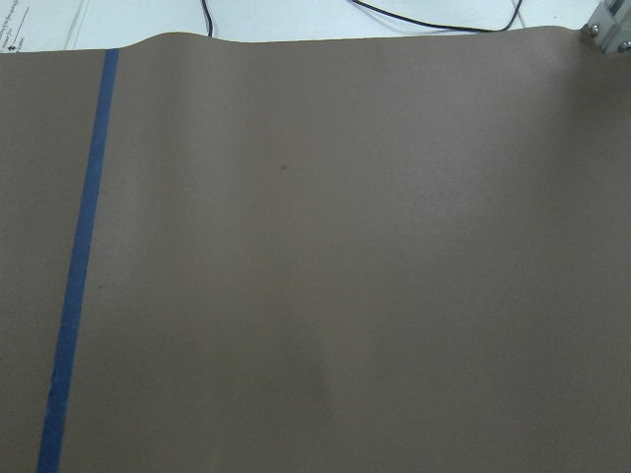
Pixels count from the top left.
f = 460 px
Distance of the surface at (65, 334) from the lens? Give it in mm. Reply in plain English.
Approximately 245 millimetres.

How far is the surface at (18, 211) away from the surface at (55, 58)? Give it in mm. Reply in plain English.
My estimate is 130 millimetres.

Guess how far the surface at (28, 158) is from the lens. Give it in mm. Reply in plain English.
Approximately 296 millimetres.

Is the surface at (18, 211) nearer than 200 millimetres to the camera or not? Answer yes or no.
no

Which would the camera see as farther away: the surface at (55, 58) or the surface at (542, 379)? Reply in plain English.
The surface at (55, 58).

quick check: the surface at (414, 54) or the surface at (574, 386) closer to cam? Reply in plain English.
It looks like the surface at (574, 386) is nearer.

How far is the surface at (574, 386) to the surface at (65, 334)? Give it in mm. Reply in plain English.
Looks like 271 millimetres.

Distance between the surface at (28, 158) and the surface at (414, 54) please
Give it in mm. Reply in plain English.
The distance is about 280 millimetres.

